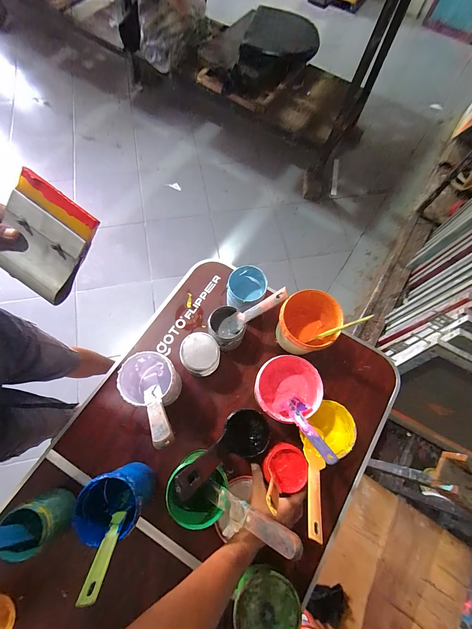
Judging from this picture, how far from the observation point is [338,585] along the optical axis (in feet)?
2.814

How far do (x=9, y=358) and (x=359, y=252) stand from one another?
1605 mm

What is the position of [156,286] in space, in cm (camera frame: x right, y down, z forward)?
(-44.7, -14.8, 144.5)

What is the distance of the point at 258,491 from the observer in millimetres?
447

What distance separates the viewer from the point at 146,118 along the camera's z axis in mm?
1712

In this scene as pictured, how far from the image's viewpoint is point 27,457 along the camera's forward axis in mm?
1036

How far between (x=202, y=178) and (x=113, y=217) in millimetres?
621

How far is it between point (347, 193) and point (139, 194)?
1.321 metres

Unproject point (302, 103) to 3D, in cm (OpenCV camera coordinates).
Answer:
(37.4, -117.6, 156.3)

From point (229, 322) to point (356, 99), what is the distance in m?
1.685

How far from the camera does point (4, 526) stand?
15.01 inches

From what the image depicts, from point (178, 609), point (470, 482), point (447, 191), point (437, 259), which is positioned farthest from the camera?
point (447, 191)

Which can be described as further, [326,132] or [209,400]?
[326,132]

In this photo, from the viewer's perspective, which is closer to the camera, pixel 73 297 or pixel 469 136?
pixel 73 297

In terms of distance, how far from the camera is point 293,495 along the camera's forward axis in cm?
43.8

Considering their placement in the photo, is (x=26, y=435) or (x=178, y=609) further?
(x=26, y=435)

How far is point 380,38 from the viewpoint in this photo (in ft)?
4.194

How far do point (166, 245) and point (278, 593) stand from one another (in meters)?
1.520

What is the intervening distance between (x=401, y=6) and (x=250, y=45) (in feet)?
2.489

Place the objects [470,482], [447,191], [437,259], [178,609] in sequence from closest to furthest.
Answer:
[178,609], [470,482], [437,259], [447,191]

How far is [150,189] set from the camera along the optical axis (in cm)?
168.5

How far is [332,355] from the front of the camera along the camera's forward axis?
626 mm

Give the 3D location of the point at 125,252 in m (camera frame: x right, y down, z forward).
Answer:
(-0.649, -0.350, 1.519)
